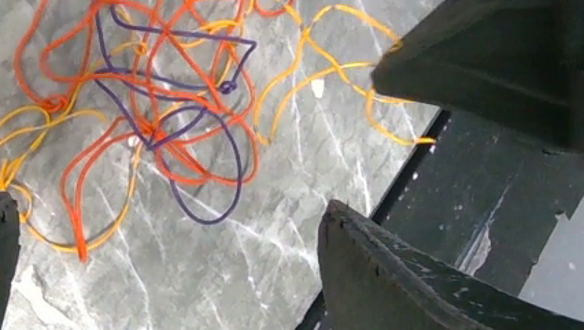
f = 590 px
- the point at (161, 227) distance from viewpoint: 28.1 centimeters
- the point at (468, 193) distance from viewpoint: 38.3 centimeters
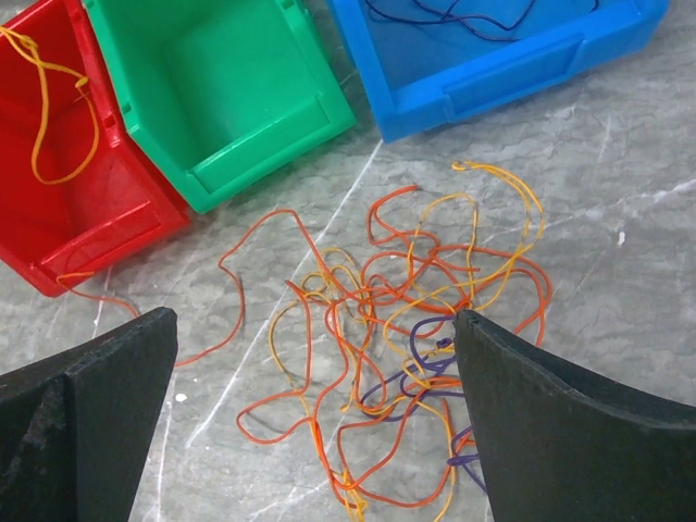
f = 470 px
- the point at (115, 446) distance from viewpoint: 10.6 centimeters
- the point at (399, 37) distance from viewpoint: 32.5 centimeters
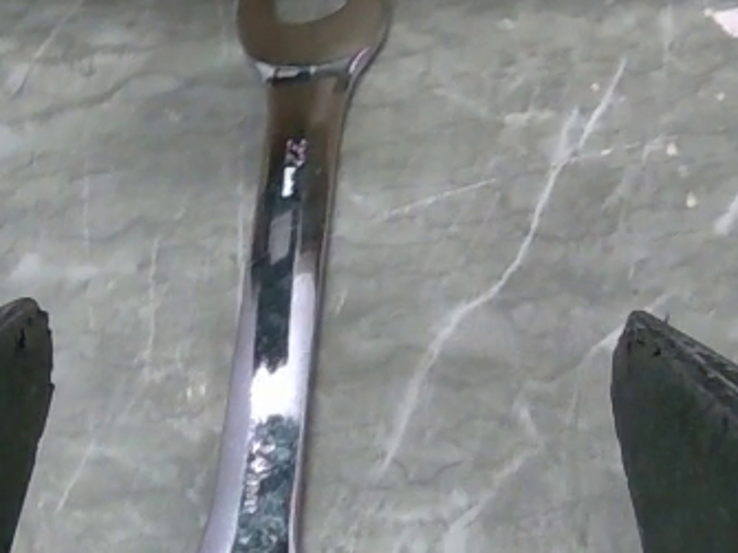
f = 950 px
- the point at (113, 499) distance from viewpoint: 22.1 centimeters
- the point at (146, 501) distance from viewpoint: 22.1 centimeters
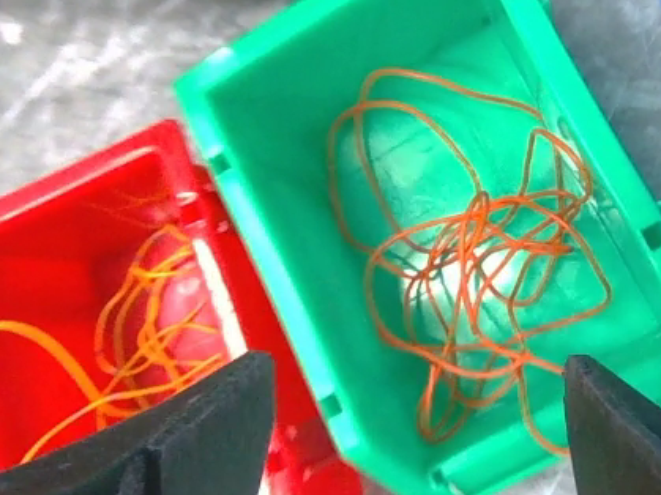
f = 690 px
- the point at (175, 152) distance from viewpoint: 24.7 centimeters
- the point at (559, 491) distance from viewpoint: 26.4 centimeters
